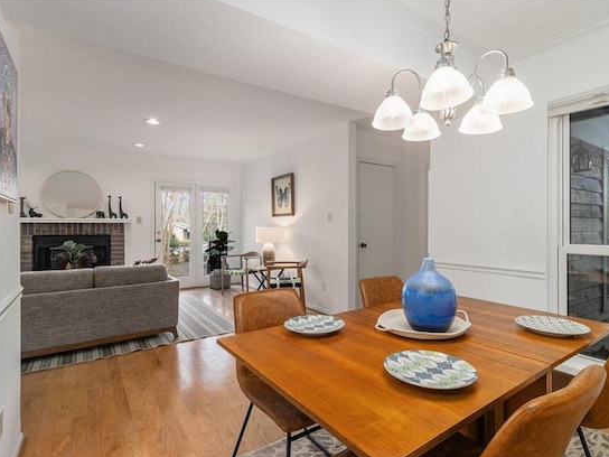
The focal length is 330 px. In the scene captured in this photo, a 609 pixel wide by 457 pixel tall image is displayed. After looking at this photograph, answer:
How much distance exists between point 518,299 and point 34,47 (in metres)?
4.00

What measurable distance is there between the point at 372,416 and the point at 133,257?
19.1 ft

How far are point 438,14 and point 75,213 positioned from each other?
18.4ft

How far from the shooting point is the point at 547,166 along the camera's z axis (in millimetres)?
2317

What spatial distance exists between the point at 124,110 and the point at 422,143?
3.83 metres

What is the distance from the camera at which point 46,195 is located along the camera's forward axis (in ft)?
16.9

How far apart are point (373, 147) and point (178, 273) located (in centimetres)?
418

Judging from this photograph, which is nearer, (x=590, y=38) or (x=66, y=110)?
(x=590, y=38)

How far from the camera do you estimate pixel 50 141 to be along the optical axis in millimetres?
5023

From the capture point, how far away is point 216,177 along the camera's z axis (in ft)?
21.5

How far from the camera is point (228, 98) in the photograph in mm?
3297

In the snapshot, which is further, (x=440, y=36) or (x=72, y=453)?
(x=440, y=36)

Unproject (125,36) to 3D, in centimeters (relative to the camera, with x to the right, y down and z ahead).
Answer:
(-88, -95, 167)

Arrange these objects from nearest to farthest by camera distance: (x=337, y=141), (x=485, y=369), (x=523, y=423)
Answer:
(x=523, y=423), (x=485, y=369), (x=337, y=141)

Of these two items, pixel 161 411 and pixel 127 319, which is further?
pixel 127 319

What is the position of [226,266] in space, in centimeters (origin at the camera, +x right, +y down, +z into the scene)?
(-142, 69, 609)

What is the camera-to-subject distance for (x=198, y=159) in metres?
6.29

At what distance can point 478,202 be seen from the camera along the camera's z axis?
2.70 m

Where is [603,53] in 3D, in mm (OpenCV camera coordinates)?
(1885, -1101, 2051)

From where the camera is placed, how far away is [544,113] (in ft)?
7.63

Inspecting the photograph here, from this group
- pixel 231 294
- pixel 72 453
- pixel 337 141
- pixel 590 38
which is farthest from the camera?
pixel 231 294

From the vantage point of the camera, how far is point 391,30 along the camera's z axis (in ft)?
6.66

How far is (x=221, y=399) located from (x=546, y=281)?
8.03 feet
